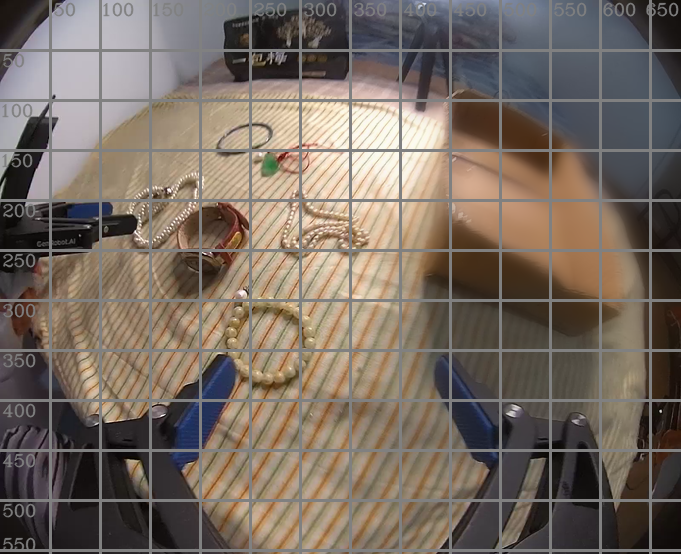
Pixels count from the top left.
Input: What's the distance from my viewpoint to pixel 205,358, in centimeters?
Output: 15.9 centimeters.
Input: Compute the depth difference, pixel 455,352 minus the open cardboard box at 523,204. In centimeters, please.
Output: -5.8 centimeters.
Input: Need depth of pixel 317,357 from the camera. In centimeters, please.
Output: 16.1 centimeters.
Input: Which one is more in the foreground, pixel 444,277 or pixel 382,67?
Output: Pixel 444,277.
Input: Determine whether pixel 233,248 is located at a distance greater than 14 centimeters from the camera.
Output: Yes.
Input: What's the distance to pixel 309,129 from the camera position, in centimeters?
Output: 27.3 centimeters.
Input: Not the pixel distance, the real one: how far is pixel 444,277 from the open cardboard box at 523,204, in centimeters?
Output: 15.7 centimeters.
